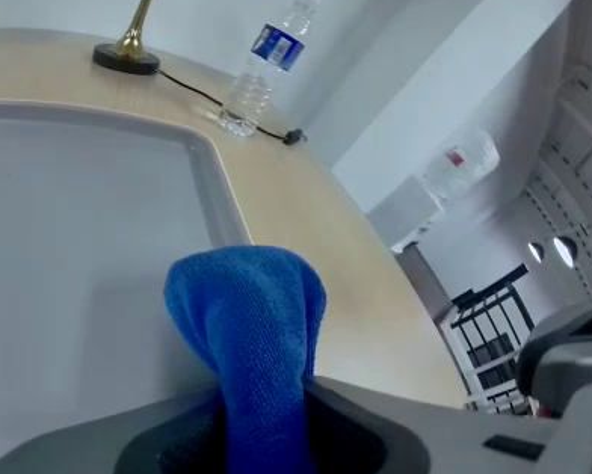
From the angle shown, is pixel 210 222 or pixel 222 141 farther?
pixel 222 141

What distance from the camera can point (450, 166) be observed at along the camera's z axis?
48.15 inches

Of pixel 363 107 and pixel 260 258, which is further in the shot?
pixel 363 107

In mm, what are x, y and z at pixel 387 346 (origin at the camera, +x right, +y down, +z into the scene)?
(101, 115, 222)

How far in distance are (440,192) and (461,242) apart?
117.86 inches

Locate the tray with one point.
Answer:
(5,246)

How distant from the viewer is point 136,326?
8.7cm

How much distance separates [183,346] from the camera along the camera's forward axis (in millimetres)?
96

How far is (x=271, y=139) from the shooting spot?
421 mm

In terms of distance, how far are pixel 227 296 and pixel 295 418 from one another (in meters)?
0.056

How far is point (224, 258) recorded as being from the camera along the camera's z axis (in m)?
0.097

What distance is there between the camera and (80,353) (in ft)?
0.207

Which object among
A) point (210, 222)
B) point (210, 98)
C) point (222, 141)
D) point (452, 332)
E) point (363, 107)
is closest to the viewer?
point (210, 222)

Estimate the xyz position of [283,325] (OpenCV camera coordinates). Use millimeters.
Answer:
(-5, 36, 87)

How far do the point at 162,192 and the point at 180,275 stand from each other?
0.093 metres

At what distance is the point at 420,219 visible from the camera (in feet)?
4.317

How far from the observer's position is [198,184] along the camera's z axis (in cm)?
18.1

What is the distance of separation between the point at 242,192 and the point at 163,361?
190 mm

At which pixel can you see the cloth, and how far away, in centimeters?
[246,323], 8.2 centimeters
